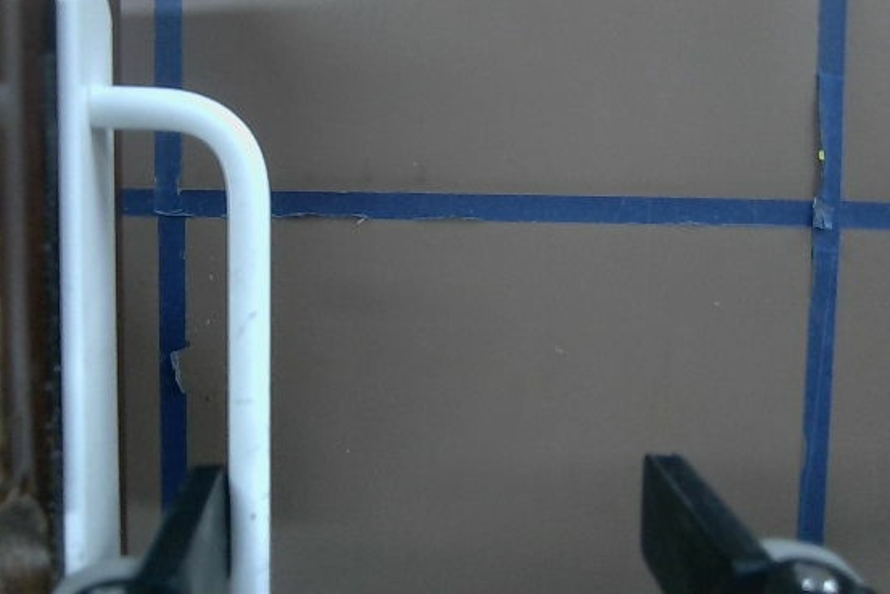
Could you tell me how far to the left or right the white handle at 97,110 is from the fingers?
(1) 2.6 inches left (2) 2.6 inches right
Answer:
1
